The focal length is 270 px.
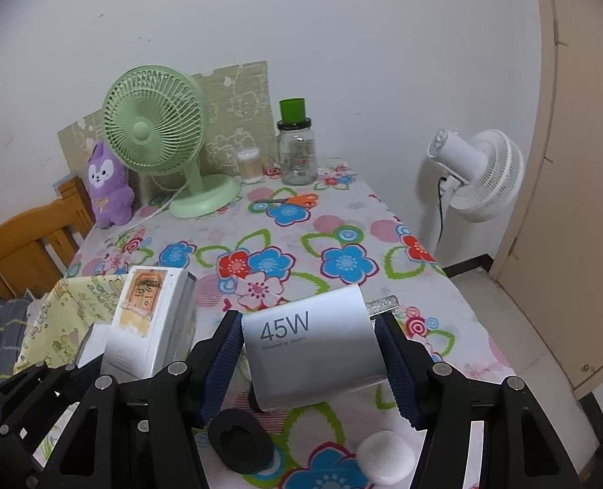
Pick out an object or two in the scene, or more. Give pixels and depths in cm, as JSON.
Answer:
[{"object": "charger", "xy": [312, 355], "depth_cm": 10.0}]

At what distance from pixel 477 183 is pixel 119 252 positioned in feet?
2.877

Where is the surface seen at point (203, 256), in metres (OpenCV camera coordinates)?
(-0.160, 0.020, 0.414)

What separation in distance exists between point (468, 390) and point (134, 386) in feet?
0.349

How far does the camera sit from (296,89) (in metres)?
0.570

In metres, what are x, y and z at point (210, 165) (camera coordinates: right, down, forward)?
(-0.238, -0.205, 0.641)

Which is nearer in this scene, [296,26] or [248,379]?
[248,379]

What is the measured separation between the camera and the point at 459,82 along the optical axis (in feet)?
1.981

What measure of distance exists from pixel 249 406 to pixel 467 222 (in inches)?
44.84

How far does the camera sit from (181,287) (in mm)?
123

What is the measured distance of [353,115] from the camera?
2.097ft

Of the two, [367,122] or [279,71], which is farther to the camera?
[367,122]

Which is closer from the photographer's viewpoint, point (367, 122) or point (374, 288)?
point (374, 288)

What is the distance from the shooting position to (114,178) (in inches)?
19.69

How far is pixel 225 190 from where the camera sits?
55.8 cm

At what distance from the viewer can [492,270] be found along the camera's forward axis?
3.817 ft

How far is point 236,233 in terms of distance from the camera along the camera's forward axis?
0.457 m

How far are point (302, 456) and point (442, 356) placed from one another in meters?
0.178
